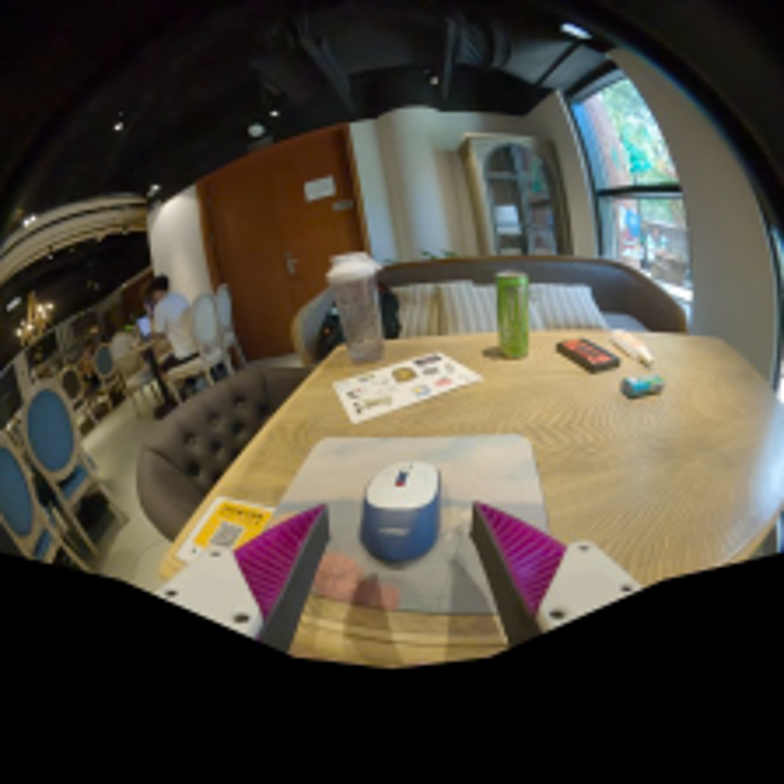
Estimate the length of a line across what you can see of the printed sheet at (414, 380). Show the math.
Physical size ≈ 22.4 cm
Endpoints: (340, 405), (463, 364)
Apparent size = √((463 − 340)² + (405 − 364)²) = 130 px
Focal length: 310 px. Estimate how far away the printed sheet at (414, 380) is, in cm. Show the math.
Depth = focal length × physical size ÷ apparent size = 310 × 22.4 ÷ 130 = 53.4 cm
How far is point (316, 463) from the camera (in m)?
0.353
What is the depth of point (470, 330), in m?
1.207
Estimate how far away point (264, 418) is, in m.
0.826
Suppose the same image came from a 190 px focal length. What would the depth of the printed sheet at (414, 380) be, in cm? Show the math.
Depth = focal length × physical size ÷ apparent size = 190 × 22.4 ÷ 130 = 32.7 cm
